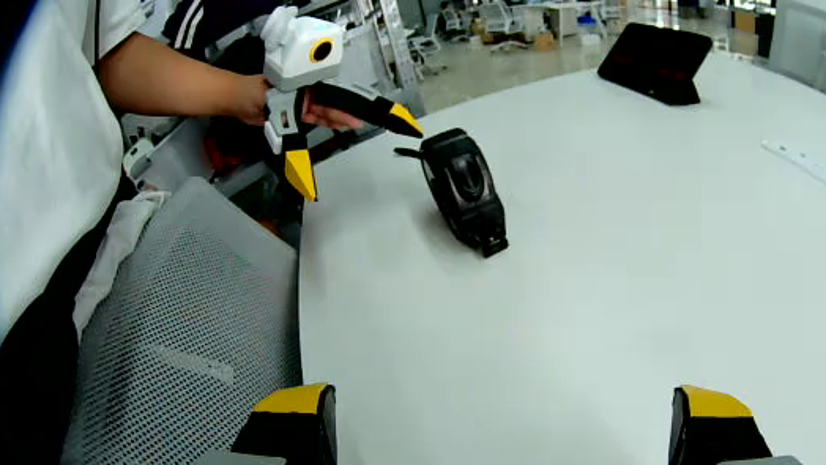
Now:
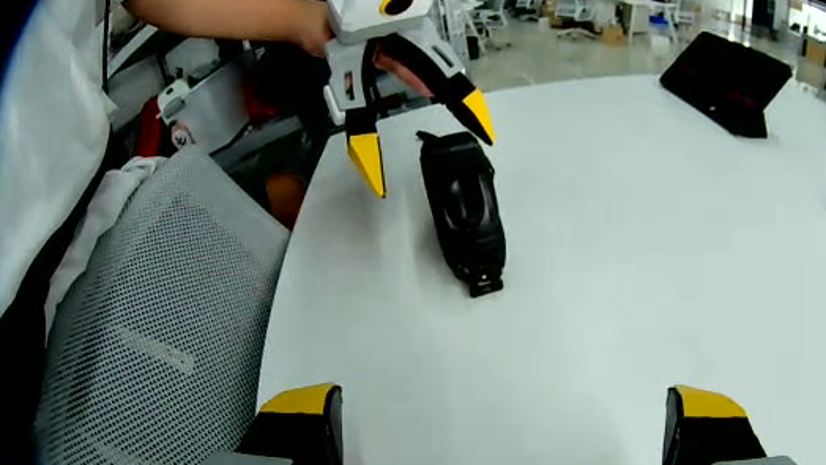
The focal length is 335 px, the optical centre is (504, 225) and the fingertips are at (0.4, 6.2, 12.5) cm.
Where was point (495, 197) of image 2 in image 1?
[490, 175]
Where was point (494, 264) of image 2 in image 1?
[497, 227]
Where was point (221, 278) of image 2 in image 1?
[244, 294]
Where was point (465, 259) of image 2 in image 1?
[474, 227]
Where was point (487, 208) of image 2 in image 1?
[486, 183]
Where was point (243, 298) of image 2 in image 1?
[269, 312]
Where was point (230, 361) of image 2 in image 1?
[270, 371]
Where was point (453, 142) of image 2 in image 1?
[447, 137]
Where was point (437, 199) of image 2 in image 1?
[444, 180]
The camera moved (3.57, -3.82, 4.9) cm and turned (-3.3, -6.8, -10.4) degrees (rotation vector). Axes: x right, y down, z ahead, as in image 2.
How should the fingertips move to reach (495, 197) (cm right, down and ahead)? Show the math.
Match in image 1: (490, 175)
Lens distortion: small
Without the rotation = (490, 175) rotated by (3.3, 6.8, 10.4) degrees = (541, 157)
Disparity in x = 541 - 495 = 46 px
Pixels from centre = 541 - 504 = 37 px
Depth = (focal length · move right - pixels from centre · move ahead) / disparity = (335 · 3.57 - 37 · 4.9) / 46 = (1195.95 - 181.3) / 46 = 1014.65 / 46 = 22.1 cm
Right of the camera = (x - centre x) · depth / focal length = (495 - 504) · 22.1 / 335 = -0.6 cm
Down from the camera = (y - centre y) · depth / focal length = (197 - 225) · 22.1 / 335 = -1.8 cm
From the fingertips = (right, down, depth) - fingertips = (-0.6, -1.8, 22.1) - (0.4, 6.2, 12.5) = (-1.0, -8.0, 9.6) cm
Would closing now pinch that exact spot? no
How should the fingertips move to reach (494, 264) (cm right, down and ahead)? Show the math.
Match in image 1: (497, 227)
Lens distortion: small
Without the rotation = (497, 227) rotated by (3.3, 6.8, 10.4) degrees = (538, 210)
Disparity in y = 210 - 264 = -54 px
Pixels from centre = 210 - 225 = -15 px
Depth = (focal length · move down - pixels from centre · move ahead) / disparity = (335 · (-3.82) - (-15) · 4.9) / (-54) = (-1279.7 - (-73.5)) / (-54) = -1206.2 / (-54) = 22.3 cm
Right of the camera = (x - centre x) · depth / focal length = (494 - 504) · 22.3 / 335 = -0.7 cm
Down from the camera = (y - centre y) · depth / focal length = (264 - 225) · 22.3 / 335 = 2.6 cm
From the fingertips = (right, down, depth) - fingertips = (-0.7, 2.6, 22.3) - (0.4, 6.2, 12.5) = (-1.1, -3.6, 9.8) cm
Would closing now pinch that exact spot? no
